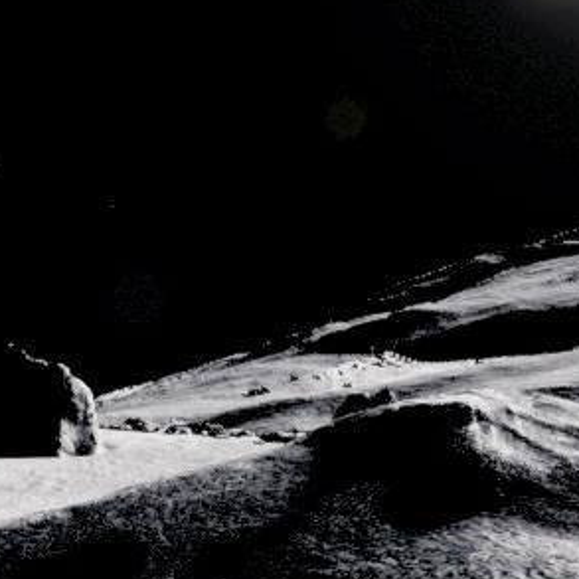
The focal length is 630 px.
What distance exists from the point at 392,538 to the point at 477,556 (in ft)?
1.58

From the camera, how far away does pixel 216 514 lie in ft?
15.3

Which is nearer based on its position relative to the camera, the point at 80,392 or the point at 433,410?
the point at 433,410

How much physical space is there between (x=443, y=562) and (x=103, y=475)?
10.6 metres

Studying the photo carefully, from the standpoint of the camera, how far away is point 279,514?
442cm

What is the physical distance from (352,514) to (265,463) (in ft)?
4.47

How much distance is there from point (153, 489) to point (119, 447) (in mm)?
13600

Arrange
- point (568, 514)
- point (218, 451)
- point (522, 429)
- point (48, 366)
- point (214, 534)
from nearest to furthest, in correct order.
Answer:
1. point (568, 514)
2. point (214, 534)
3. point (522, 429)
4. point (48, 366)
5. point (218, 451)

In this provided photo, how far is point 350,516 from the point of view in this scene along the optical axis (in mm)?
4203

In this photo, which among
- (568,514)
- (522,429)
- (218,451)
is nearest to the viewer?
(568,514)

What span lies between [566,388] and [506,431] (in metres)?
65.5

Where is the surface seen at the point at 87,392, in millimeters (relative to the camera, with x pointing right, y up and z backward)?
(-5193, -2519, -16408)

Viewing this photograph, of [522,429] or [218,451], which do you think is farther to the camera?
[218,451]

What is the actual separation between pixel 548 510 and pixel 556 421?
1.47m

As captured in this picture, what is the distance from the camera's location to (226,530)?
4388 mm

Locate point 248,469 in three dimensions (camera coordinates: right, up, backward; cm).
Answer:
(-36, -141, -539)

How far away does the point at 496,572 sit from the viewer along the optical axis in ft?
11.3

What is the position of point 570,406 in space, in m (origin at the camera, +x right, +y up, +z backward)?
(2.42, -0.96, -5.86)

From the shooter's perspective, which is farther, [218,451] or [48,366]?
[218,451]

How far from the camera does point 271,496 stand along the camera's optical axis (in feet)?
15.5

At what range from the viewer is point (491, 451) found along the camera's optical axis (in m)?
4.52

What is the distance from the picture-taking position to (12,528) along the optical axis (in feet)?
18.2

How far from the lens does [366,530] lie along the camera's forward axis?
4017 mm
